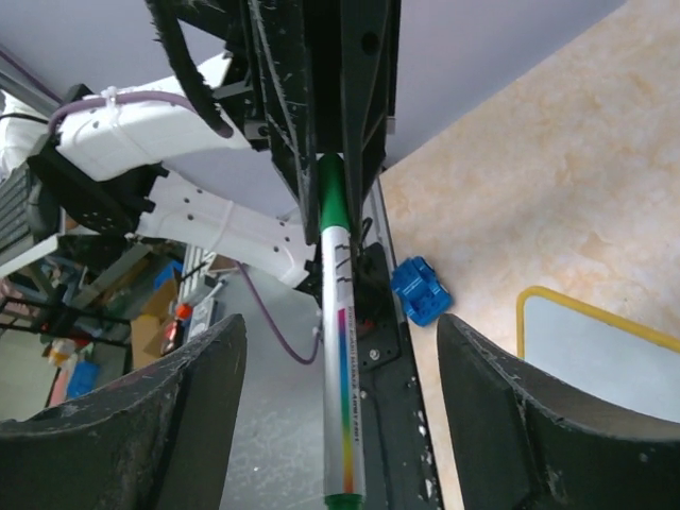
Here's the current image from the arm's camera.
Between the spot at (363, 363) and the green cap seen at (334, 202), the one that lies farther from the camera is the spot at (363, 363).
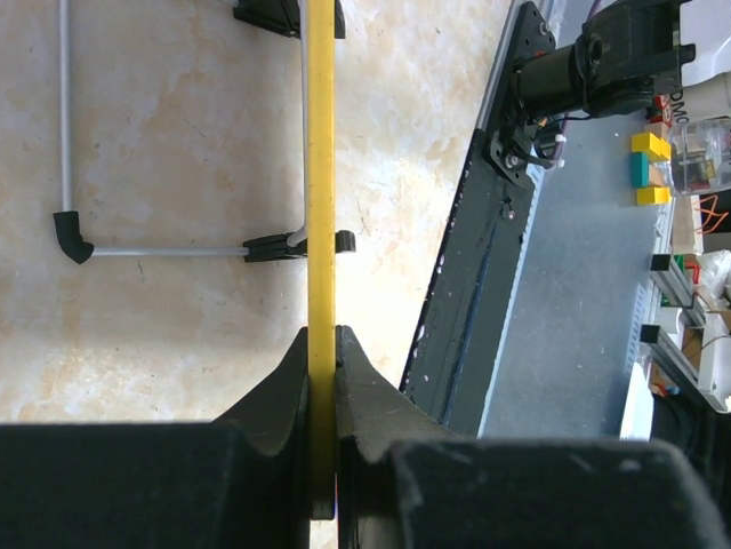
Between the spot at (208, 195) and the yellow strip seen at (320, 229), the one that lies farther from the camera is the spot at (208, 195).
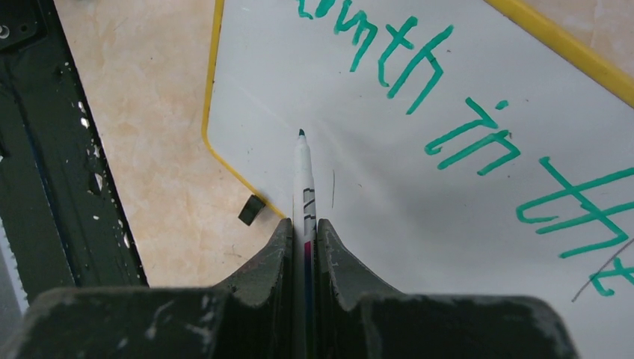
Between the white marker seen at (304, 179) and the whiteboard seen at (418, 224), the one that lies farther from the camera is the whiteboard.
